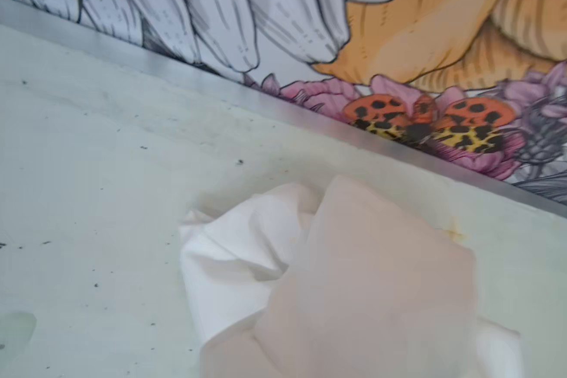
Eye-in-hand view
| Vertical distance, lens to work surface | 8.5 inches |
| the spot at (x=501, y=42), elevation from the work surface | 4.2 inches |
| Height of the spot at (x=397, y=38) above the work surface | 3.1 inches |
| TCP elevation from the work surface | 4.8 inches |
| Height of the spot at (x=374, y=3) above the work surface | 3.6 inches |
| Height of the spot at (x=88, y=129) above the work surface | 0.0 inches |
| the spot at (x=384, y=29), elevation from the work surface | 3.2 inches |
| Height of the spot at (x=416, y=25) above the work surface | 3.6 inches |
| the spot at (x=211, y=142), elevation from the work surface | 0.0 inches |
